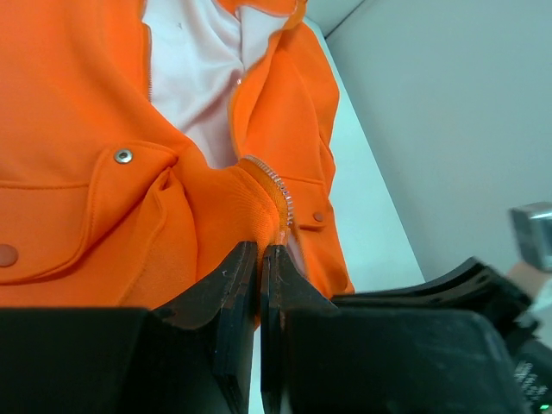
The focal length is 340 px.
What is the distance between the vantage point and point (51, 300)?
218 mm

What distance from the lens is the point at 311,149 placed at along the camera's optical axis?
0.449 m

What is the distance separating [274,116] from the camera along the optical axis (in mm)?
432

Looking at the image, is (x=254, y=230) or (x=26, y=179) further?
(x=26, y=179)

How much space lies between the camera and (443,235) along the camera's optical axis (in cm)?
73.9

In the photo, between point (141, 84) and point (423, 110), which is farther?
point (423, 110)

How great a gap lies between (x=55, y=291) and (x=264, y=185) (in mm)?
168

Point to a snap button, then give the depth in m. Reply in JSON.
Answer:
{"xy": [123, 155], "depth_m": 0.277}

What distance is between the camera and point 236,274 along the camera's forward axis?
105 mm

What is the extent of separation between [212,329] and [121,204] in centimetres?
22.6

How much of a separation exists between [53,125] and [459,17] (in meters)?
0.771

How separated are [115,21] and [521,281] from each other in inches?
17.21

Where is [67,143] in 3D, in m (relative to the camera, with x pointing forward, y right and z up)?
(0.260, -0.160, 0.054)

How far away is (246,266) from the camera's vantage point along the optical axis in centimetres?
11.7

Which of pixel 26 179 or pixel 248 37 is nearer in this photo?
pixel 26 179

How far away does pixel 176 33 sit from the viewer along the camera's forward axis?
430mm

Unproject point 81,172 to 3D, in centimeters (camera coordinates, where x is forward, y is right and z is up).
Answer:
(25.5, -14.6, 3.1)

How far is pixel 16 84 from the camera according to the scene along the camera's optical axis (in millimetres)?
256
